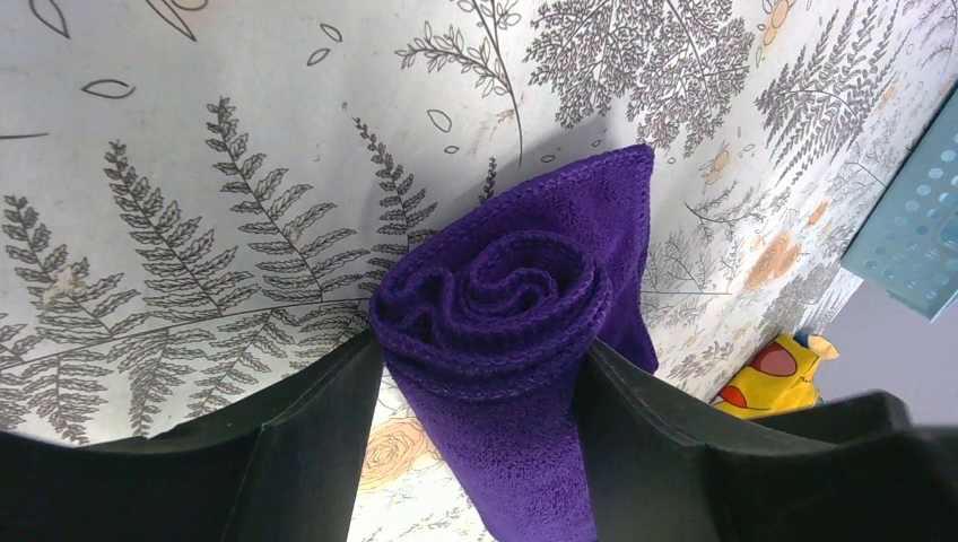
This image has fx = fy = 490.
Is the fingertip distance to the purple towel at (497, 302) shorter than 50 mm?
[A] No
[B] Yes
[B]

